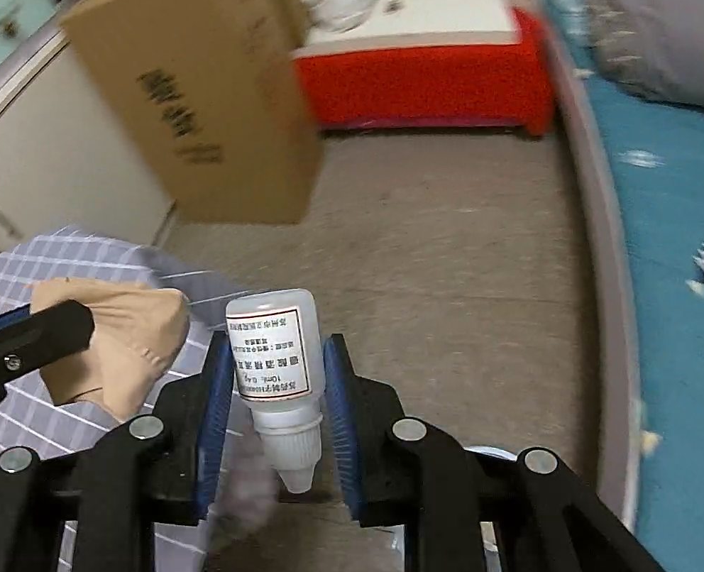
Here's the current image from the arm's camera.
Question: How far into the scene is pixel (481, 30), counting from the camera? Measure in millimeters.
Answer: It's about 1062 mm away.

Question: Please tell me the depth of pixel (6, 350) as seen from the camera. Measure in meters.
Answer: Around 0.104 m.

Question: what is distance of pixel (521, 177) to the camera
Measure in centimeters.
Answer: Roughly 126.3 cm from the viewpoint.

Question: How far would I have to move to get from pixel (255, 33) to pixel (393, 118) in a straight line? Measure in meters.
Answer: Best guess: 0.558 m.

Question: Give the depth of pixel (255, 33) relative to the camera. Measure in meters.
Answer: It's about 0.929 m away.

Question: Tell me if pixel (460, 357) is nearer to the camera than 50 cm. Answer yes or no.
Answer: No.

